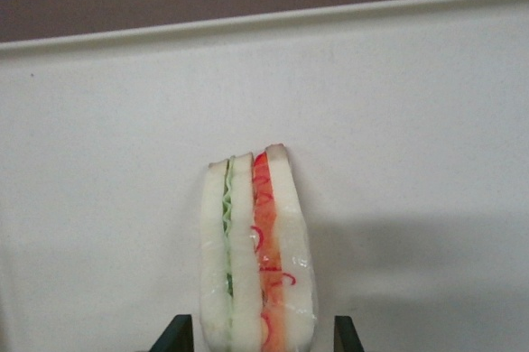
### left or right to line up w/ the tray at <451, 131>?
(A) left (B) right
(B) right

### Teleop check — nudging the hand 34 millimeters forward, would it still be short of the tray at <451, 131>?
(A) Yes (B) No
(A) Yes

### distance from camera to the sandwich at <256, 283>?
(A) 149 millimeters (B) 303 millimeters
(A) 149 millimeters

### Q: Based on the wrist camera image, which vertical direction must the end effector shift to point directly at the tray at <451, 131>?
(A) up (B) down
(A) up

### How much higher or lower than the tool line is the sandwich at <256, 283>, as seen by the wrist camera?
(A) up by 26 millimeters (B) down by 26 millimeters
(A) up by 26 millimeters

